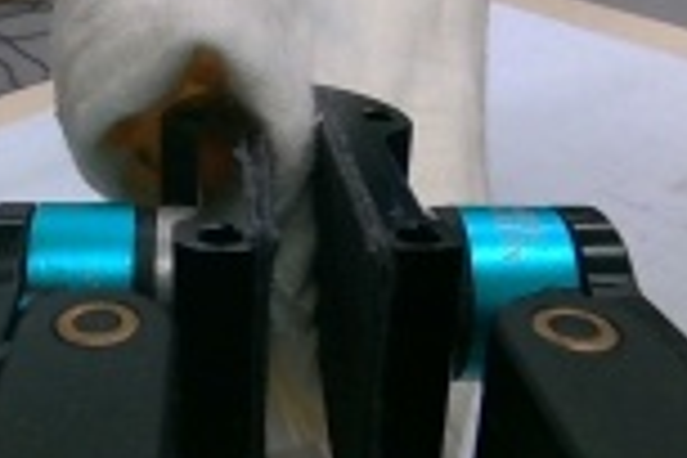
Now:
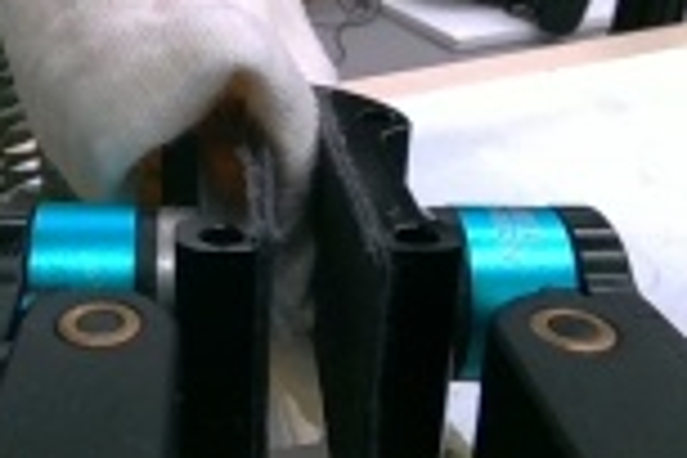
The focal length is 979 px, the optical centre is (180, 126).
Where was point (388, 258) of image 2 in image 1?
on the gripper
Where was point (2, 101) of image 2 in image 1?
out of view
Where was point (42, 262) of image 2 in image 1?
on the gripper
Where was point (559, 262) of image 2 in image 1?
on the gripper
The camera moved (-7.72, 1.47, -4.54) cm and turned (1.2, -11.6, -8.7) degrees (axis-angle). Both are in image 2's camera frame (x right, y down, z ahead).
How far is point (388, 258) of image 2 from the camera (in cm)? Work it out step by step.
Match in image 1: it moves with the camera, so can't triangulate
Depth ≈ 8.3 cm
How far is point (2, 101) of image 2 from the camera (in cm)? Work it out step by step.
Match in image 1: out of view, so can't triangulate
Depth ≈ 47.5 cm
